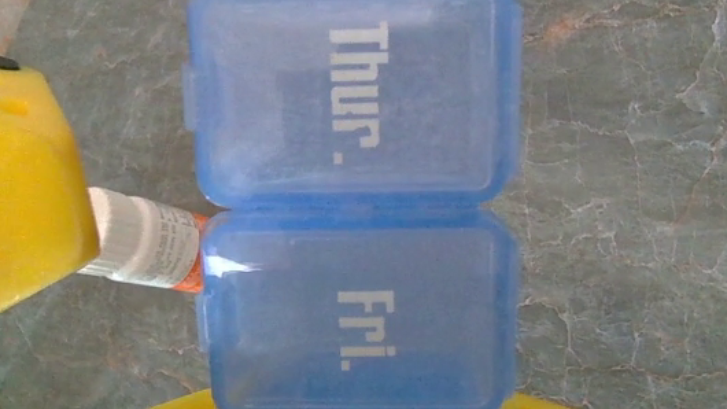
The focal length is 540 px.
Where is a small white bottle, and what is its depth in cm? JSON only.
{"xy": [137, 247], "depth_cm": 25.7}
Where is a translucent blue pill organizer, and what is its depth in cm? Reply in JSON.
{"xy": [350, 217], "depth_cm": 6.7}
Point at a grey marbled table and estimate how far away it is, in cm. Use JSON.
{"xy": [645, 162], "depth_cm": 21.3}
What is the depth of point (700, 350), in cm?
18.8
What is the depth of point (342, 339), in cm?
6.8
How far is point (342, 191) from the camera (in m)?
0.066
